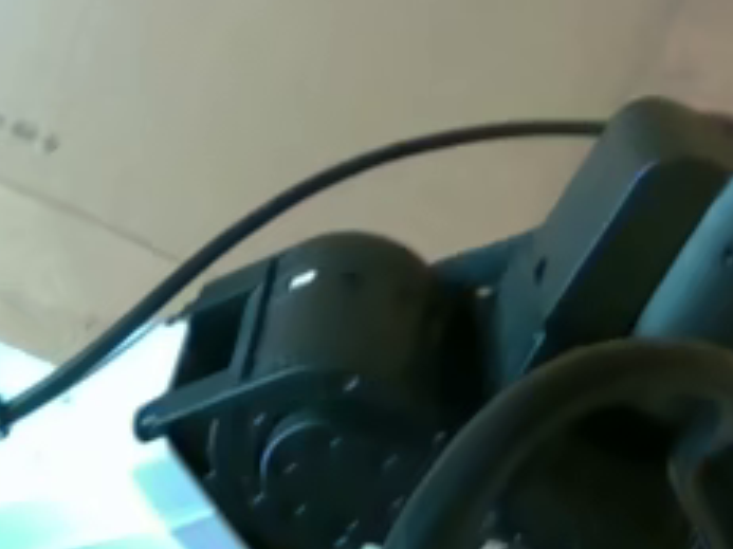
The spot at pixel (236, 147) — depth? Roughly 917 millimetres from the viewpoint.
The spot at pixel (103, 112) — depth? Roughly 903 millimetres from the viewpoint.
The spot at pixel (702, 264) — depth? Roughly 219 millimetres from the viewpoint.
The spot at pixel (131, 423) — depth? Roughly 253 millimetres from the viewpoint.
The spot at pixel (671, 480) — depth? Roughly 248 millimetres from the viewpoint.
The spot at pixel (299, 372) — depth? Roughly 232 millimetres from the viewpoint.
